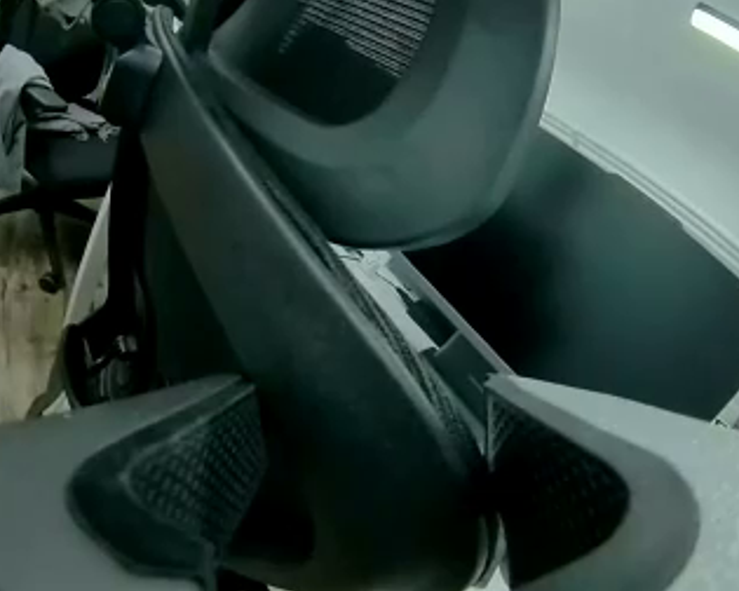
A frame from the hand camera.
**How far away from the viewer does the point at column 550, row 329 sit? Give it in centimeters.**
I'd say 46.2 cm.

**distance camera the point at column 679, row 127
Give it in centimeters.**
Its depth is about 204.0 cm.

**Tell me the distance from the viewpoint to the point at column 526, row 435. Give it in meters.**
Maybe 0.090 m.

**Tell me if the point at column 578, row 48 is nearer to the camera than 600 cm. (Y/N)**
Y

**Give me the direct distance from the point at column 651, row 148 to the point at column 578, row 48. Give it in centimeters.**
Approximately 117.2 cm.

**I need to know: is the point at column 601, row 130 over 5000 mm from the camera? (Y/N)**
N

